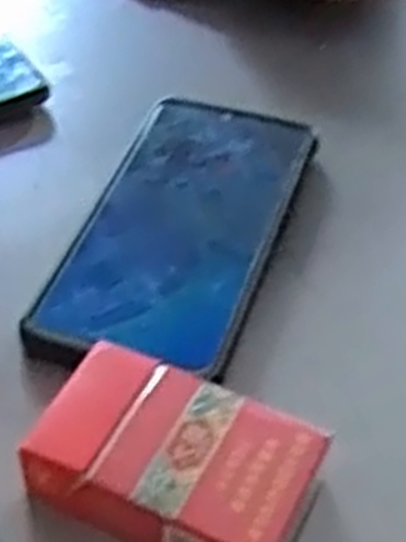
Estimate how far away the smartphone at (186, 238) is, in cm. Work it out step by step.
Opposite edges: (184, 99), (72, 369)
Physical size across the line of sight ≈ 12.3 cm
Size in pixels = √((184 - 72)² + (369 - 99)²) = 292 px
Focal length ≈ 1120 px
Distance from the camera = focal length · physical size / size in pixels = 1120 · 12.3 / 292 = 47.2 cm
